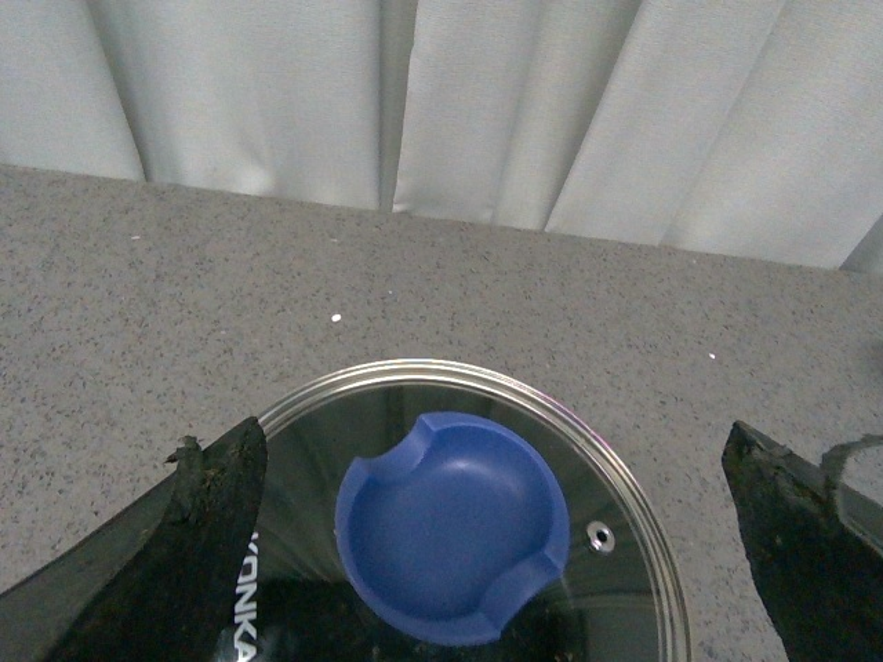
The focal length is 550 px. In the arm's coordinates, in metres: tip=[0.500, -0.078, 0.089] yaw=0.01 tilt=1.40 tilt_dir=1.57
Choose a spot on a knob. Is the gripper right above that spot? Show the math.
Knob: pixel (454, 524)
Spot straight below the gripper: (456, 574)
Offset right in the image ~ -0.001 m
Offset up in the image ~ 0.012 m
Image right, in the arm's axes = (cos(yaw), sin(yaw)) = (cos(0.01), sin(0.01)) = (1.000, 0.010)
Image up, in the arm's axes = (-sin(yaw), cos(yaw)) = (-0.010, 1.000)
Move = offset right * image right + offset up * image up = -0.001 * (1.000, 0.010) + 0.012 * (-0.010, 1.000) = (-0.001, 0.012) m
New position = tip + move = (0.500, -0.078) + (-0.001, 0.012) = (0.499, -0.066) m
Distance to move = sqrt((-0.001)**2 + 0.012**2) = 0.012 m
Lined up (within 0.02 m)? 0.012 < 0.02, so yes
